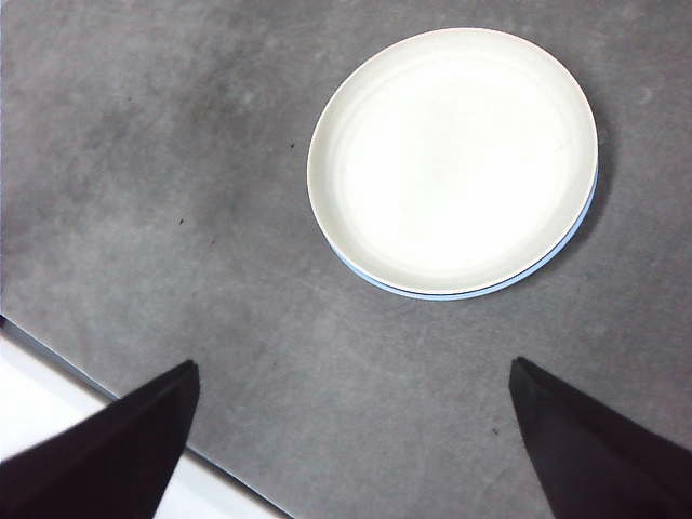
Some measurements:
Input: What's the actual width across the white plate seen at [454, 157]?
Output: 0.210 m.
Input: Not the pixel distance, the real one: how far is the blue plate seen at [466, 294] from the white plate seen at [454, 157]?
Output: 0.118 m.
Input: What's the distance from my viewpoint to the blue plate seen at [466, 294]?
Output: 0.324 m.
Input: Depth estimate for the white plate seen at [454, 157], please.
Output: 0.381 m.
